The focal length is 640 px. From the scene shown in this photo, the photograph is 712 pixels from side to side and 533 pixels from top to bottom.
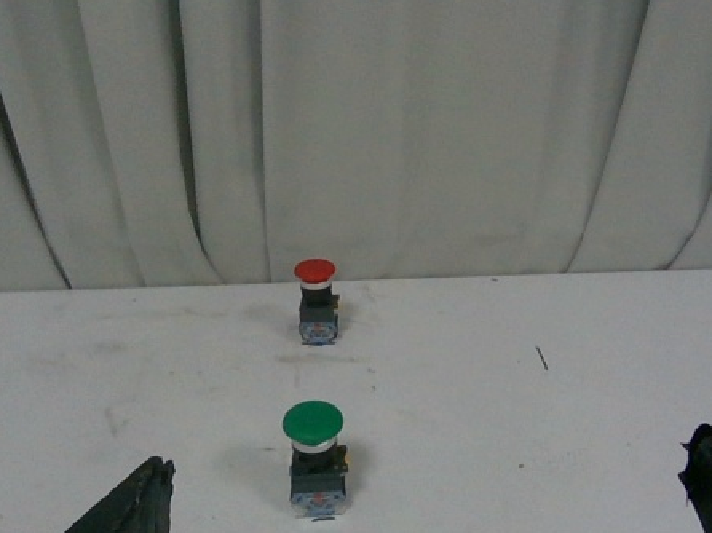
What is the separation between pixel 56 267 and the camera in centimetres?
69.7

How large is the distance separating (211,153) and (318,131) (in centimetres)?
10.4

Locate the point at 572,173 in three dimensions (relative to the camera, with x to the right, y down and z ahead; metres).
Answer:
(0.216, -0.092, 0.643)

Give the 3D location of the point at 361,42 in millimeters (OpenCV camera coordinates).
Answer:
(5, -196, 573)

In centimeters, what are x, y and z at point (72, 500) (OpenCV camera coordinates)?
(-19.9, 16.4, 43.2)

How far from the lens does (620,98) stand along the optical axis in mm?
608

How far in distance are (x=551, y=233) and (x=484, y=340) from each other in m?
0.159

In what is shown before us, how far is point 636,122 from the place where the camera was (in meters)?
0.604

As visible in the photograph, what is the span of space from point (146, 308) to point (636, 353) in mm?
487

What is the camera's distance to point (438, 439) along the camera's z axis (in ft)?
1.567

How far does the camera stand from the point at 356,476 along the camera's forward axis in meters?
0.445

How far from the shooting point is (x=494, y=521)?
40.7 cm

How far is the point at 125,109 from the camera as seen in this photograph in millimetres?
584

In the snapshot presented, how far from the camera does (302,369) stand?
563 mm

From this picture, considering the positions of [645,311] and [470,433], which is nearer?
[470,433]

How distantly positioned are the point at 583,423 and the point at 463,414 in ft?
0.306

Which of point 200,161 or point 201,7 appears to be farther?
point 200,161

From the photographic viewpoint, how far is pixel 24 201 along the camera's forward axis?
64.5cm

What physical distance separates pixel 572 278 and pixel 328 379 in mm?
317

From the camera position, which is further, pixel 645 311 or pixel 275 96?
pixel 645 311

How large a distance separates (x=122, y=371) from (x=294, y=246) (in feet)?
0.713

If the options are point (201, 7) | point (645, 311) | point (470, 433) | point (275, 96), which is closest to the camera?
point (470, 433)

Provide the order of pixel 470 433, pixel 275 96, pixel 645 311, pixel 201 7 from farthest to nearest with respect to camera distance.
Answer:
pixel 645 311 → pixel 275 96 → pixel 201 7 → pixel 470 433
